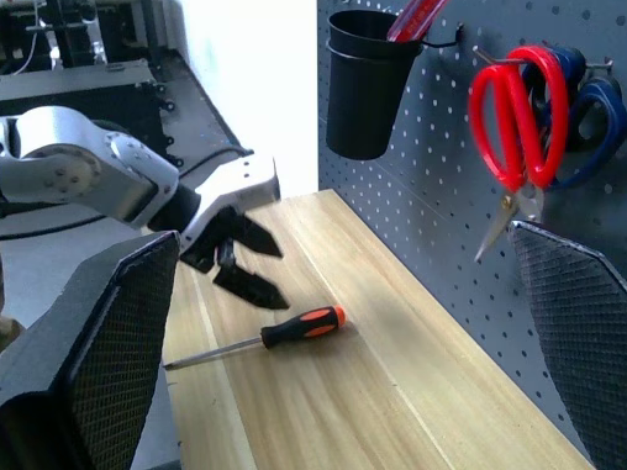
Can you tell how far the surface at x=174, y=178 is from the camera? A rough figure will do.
0.39 meters
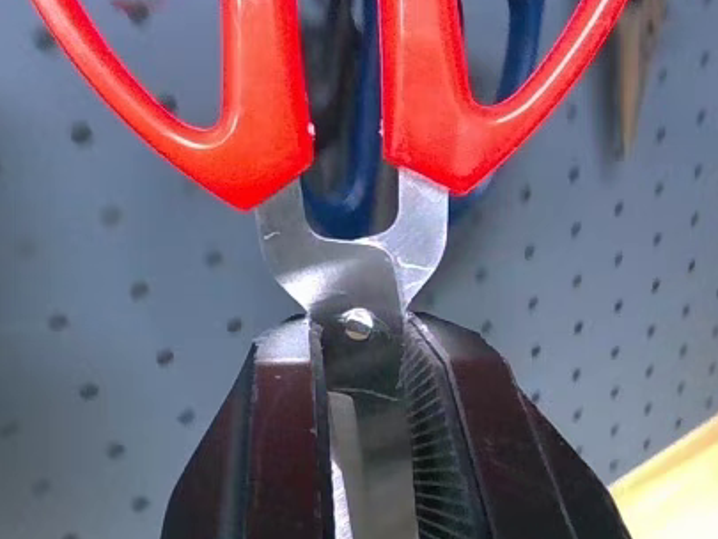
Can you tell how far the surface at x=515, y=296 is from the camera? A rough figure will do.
0.28 meters
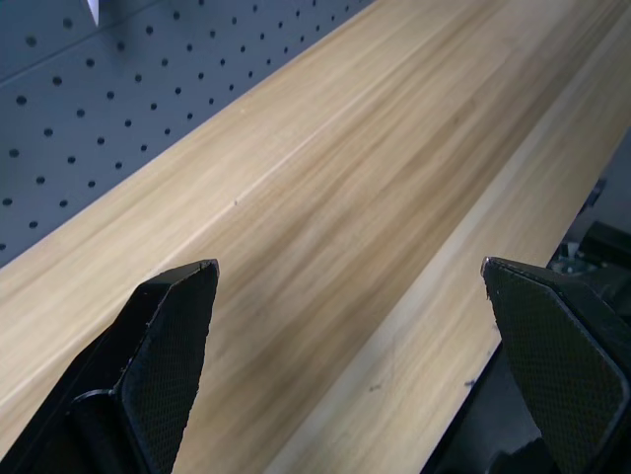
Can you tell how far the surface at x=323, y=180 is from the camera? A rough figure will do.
0.28 meters
